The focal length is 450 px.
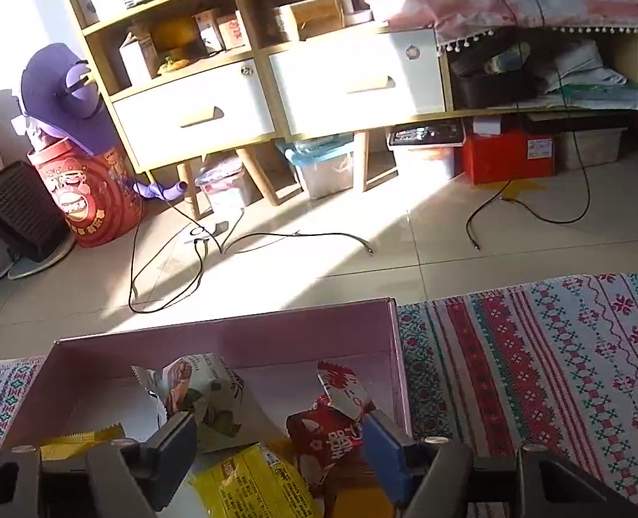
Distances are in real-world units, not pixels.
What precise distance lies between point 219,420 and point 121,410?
0.347 ft

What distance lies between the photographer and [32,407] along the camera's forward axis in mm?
257

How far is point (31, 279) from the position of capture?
1.22 meters

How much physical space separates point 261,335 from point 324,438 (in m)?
0.09

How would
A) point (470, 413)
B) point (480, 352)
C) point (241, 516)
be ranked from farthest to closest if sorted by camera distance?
point (480, 352) > point (470, 413) > point (241, 516)

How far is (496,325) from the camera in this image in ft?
0.95

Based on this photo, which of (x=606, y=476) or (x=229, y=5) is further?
(x=229, y=5)

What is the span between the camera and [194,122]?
1.01 m

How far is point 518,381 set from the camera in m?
0.25

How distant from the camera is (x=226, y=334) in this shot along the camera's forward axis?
285 millimetres

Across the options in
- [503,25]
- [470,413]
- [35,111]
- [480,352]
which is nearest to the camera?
[470,413]

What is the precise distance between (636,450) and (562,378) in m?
0.07

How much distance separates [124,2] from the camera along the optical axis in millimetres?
845

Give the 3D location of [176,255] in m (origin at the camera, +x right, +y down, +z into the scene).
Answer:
(-0.357, -0.013, 1.099)

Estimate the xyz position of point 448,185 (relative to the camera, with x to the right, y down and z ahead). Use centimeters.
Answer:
(32.6, -18.8, 109.8)

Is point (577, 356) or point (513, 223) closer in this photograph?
point (577, 356)

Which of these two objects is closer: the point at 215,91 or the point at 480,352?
the point at 480,352

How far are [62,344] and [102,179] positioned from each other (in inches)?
40.15

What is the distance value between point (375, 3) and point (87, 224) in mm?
1005

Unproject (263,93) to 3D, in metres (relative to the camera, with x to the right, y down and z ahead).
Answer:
(-0.118, -0.378, 0.972)

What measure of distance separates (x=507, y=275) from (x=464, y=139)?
38.4 cm

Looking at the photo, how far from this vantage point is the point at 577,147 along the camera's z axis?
1014 millimetres

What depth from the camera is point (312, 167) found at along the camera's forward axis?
44.54 inches
